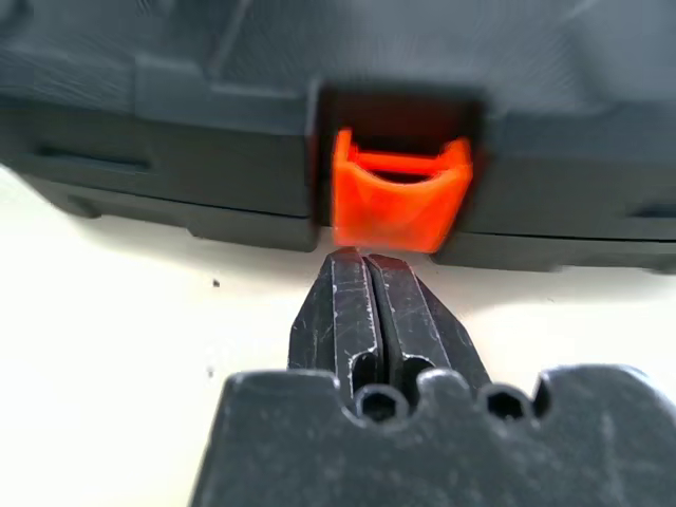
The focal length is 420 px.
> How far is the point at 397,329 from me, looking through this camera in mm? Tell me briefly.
Roughly 65 millimeters.
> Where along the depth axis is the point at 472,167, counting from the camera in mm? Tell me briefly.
Depth: 83 millimeters.
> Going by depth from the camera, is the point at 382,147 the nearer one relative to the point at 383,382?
No.
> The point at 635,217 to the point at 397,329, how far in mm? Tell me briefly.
Around 64 millimeters.
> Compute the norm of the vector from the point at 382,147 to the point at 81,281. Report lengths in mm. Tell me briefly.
My estimate is 99 millimeters.
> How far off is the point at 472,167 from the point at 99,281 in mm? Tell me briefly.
110 millimeters or so.
